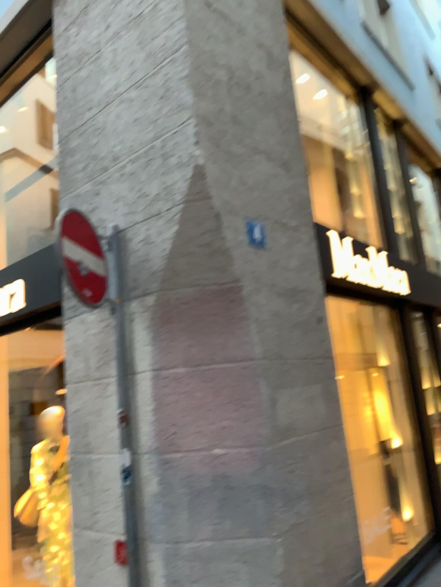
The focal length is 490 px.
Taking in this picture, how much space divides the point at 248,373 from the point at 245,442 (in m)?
0.36

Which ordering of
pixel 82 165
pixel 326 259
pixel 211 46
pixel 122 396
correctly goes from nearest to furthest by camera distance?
pixel 122 396 → pixel 211 46 → pixel 82 165 → pixel 326 259

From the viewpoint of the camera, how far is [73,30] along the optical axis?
11.8 ft

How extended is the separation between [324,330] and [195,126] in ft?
5.52

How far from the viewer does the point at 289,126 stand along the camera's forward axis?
12.3ft

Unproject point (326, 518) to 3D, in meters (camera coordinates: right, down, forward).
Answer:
(0.65, 1.41, 3.01)

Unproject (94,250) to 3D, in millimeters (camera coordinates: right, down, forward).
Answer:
(-720, -214, 2840)

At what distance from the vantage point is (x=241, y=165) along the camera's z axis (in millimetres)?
3080

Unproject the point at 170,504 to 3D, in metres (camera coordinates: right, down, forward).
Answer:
(-0.26, 1.14, 2.60)

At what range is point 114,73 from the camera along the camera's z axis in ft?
10.5

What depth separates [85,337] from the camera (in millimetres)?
3150

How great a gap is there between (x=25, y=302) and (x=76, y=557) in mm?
1775

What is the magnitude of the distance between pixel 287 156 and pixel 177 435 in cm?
213

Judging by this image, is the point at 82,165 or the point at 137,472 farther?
the point at 82,165

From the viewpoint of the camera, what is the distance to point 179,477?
103 inches

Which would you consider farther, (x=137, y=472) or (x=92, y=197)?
(x=92, y=197)

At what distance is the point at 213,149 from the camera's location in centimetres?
287

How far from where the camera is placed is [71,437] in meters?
3.15

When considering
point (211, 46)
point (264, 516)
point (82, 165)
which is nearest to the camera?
point (264, 516)

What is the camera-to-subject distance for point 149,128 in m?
2.90

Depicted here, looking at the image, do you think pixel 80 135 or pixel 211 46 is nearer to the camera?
pixel 211 46

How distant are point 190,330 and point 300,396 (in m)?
0.87

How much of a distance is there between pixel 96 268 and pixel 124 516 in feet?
4.53
